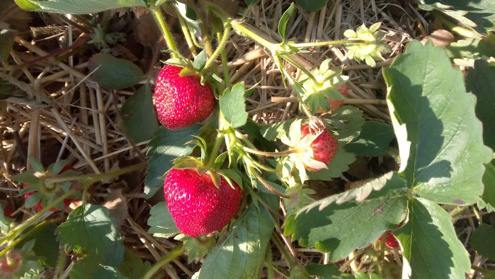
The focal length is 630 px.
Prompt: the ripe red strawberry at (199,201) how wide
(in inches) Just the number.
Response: 1.4

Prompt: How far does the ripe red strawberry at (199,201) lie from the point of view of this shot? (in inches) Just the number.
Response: 11.3

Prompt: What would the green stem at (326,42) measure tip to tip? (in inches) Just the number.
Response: 1.3

